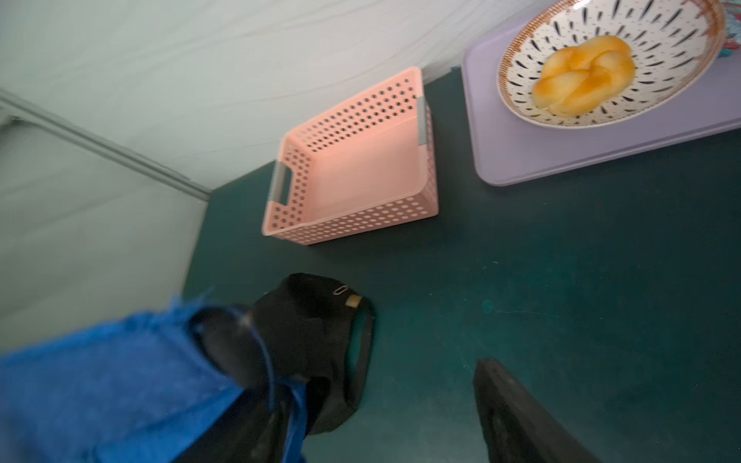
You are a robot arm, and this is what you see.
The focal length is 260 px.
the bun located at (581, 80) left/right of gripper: right
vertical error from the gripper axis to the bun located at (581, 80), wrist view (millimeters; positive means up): 93
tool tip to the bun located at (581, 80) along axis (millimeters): 286
